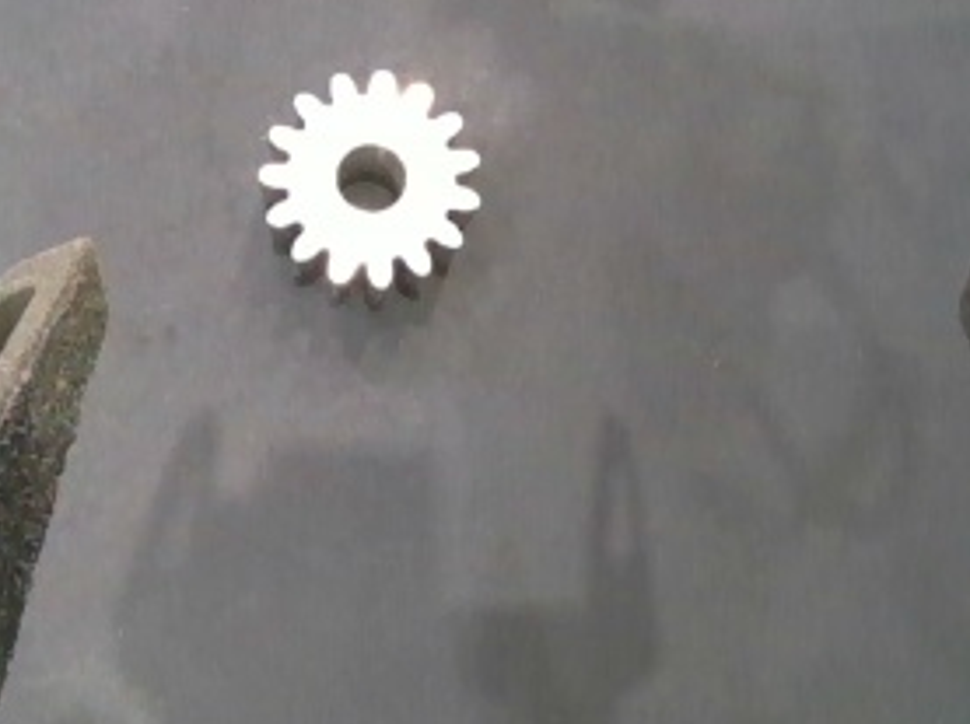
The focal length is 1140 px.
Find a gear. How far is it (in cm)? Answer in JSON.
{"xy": [369, 197], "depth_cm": 27.8}
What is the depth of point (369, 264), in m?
0.26
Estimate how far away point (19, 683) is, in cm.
26.8
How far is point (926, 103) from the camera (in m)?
0.30
